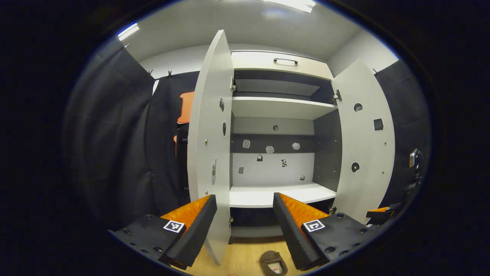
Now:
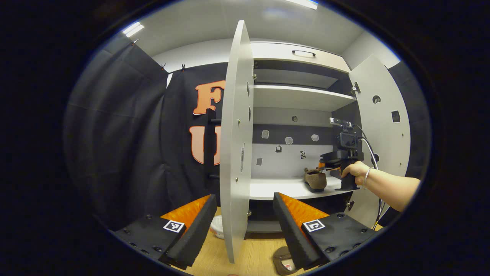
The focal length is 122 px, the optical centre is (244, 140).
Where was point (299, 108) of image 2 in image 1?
[279, 117]
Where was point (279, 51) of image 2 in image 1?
[260, 61]
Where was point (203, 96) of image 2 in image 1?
[186, 105]
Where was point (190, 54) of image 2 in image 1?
[176, 60]
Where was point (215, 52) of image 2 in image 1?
[200, 59]
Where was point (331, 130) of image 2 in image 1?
[312, 138]
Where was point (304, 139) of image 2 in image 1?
[285, 148]
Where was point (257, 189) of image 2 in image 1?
[238, 197]
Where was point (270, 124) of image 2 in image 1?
[251, 133]
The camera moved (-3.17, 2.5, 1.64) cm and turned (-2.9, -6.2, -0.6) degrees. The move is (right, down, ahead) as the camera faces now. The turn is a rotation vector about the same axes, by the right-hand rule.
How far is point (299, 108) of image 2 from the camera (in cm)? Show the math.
Match in image 1: (279, 117)
Lens distortion: too large to triangulate
Depth by eye ≈ 62.4 cm
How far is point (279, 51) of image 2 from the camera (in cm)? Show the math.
Match in image 1: (260, 61)
Lens distortion: too large to triangulate
Depth by eye ≈ 41.9 cm
